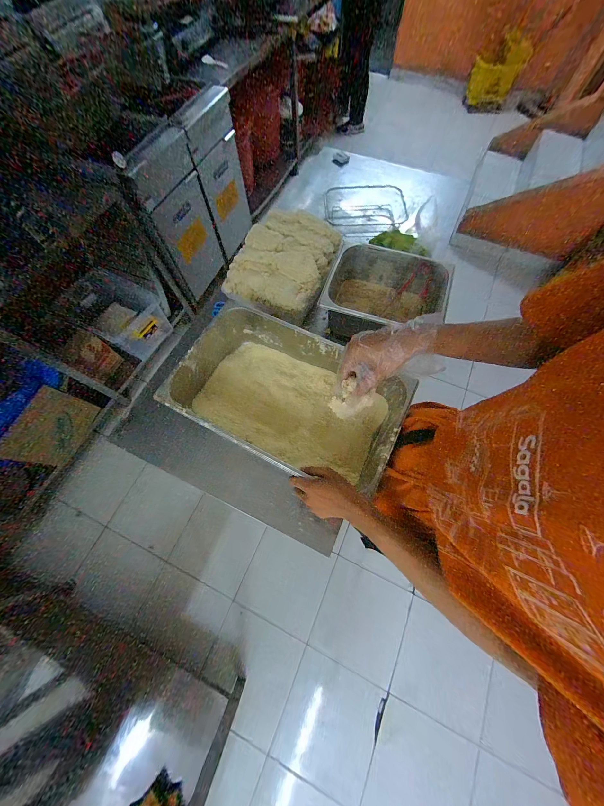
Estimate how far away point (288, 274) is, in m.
0.762
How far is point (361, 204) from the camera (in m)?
0.971
